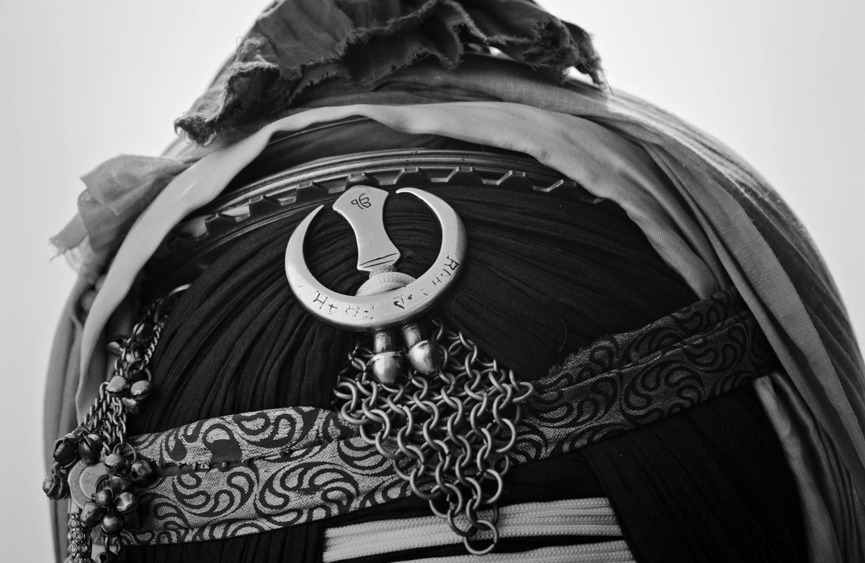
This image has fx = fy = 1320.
the patterned fabric band @ column 357, row 476 distance from viewpoint = 41.2cm.
grip width for the patterned fabric band @ column 357, row 476 = 3.4cm.
width of the crescent moon pendant @ column 387, row 300 in scene = 5.5cm.
the crescent moon pendant @ column 387, row 300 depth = 41.7cm.
